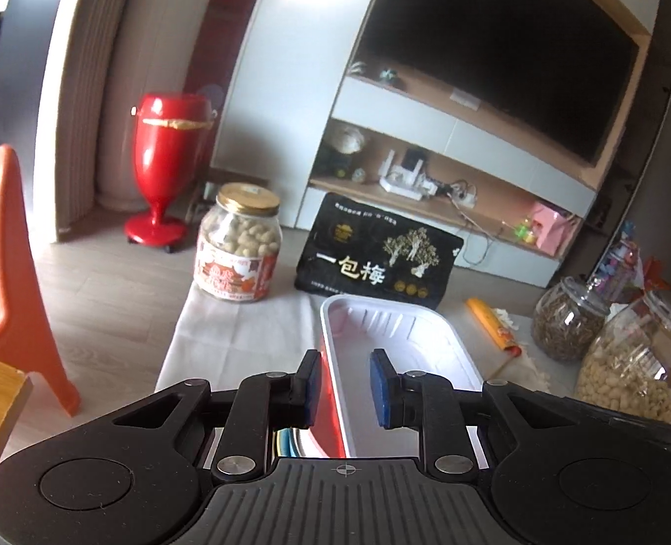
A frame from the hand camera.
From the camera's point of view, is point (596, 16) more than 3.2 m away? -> no
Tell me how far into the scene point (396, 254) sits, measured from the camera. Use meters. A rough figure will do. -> 0.6 m
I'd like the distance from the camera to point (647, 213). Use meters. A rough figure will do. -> 2.3 m
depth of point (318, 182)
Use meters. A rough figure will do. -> 1.7 m
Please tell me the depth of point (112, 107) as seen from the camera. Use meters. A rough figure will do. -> 1.2 m
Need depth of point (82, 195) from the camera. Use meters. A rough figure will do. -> 1.2 m
